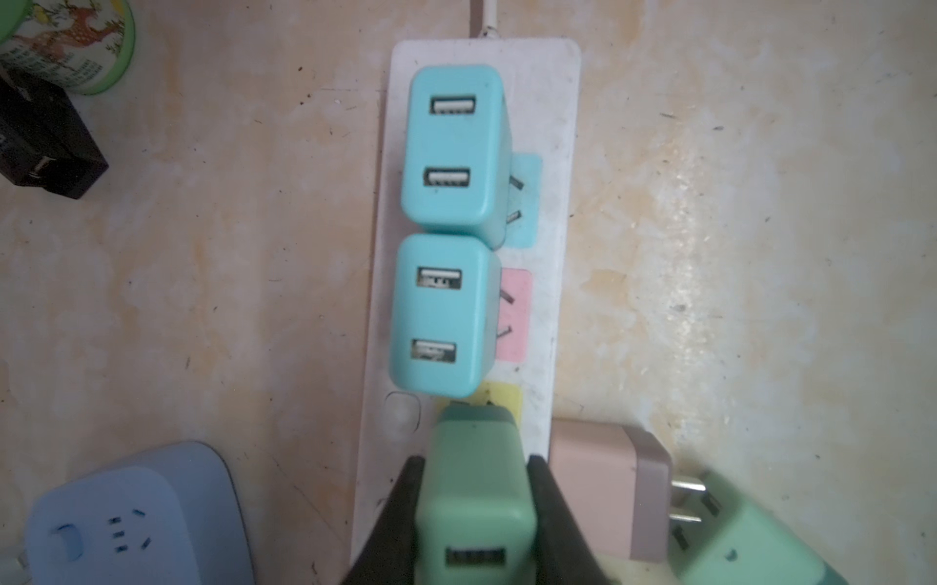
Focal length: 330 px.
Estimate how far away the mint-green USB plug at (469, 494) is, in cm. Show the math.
Real span ~ 2.4 cm
Edges: (419, 494), (532, 496)
Span in the image = sqrt((532 - 419)**2 + (496 - 494)**2) = 113 px
Distance from the camera = focal length * real span / span in the image = 330 * 2.4 / 113 = 7.0 cm
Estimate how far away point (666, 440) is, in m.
0.15
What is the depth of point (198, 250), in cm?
18.5
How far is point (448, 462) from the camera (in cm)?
7.8
